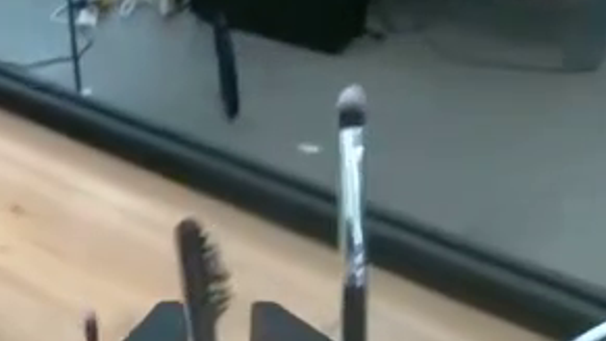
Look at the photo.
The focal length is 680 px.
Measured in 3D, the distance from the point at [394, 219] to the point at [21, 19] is 236 cm.
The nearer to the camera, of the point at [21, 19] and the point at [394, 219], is the point at [394, 219].
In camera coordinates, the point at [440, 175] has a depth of 187 cm.
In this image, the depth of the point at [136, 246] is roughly 31 cm.
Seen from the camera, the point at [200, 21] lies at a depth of 247 cm.
